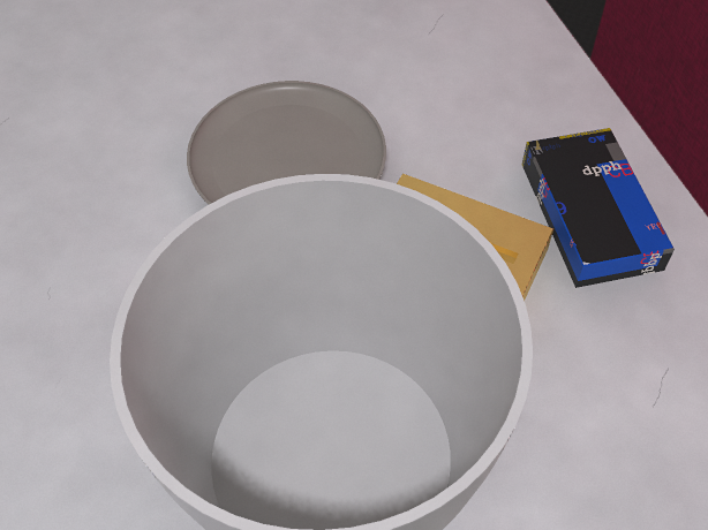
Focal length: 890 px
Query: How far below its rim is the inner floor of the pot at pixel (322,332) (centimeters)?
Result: 13 centimetres
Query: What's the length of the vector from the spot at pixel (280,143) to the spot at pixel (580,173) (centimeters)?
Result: 21 centimetres
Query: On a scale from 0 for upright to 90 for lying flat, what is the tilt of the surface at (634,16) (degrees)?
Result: 0 degrees
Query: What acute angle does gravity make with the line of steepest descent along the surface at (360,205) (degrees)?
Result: 4 degrees
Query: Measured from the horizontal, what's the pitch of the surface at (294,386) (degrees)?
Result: 0 degrees
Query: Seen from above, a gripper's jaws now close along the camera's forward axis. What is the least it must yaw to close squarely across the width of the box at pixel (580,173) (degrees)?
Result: 78 degrees
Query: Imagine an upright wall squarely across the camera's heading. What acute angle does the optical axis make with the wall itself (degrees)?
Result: 35 degrees
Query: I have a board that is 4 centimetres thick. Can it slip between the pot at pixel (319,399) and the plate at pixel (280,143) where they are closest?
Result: yep
